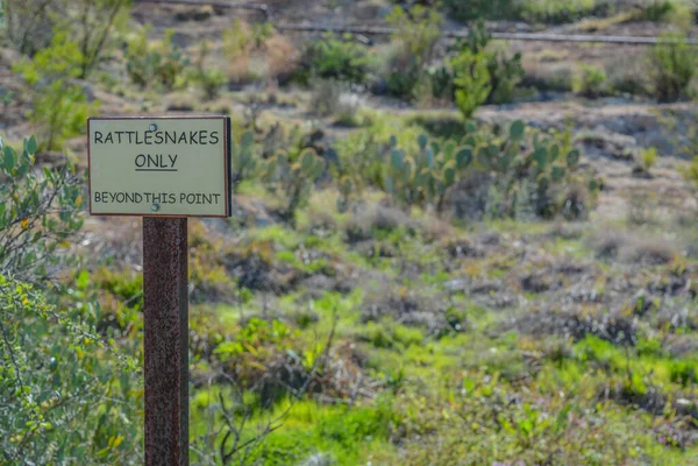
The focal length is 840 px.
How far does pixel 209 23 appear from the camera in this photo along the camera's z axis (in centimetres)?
2192

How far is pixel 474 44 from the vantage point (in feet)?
46.9

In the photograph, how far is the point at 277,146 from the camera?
10930 mm

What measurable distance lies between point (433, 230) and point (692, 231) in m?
2.48

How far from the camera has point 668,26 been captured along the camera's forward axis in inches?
868

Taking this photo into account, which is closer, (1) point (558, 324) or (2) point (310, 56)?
(1) point (558, 324)

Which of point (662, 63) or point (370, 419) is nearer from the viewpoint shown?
point (370, 419)

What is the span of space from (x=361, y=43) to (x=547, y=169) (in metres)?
9.97

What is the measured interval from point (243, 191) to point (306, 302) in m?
3.30

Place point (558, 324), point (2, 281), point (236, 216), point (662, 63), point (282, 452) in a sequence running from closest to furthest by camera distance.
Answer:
point (2, 281) → point (282, 452) → point (558, 324) → point (236, 216) → point (662, 63)

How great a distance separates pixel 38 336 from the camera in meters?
3.24

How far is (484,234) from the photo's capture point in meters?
8.20

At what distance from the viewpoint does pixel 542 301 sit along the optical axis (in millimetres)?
6320

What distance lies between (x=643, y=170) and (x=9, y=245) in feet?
31.8

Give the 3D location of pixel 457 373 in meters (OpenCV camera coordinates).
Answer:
(0.66, 0.85, 5.09)

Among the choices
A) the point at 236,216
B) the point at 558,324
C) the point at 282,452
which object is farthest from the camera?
the point at 236,216

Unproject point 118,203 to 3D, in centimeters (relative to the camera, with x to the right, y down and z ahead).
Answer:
(-70, -9, 254)

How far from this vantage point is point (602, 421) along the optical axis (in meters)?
4.36

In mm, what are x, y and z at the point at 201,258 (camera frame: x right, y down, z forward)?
(-1168, 199, 6684)

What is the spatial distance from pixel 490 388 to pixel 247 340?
1489mm

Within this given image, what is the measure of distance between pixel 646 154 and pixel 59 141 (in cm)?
740

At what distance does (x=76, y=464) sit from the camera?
9.71 ft

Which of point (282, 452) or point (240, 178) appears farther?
point (240, 178)
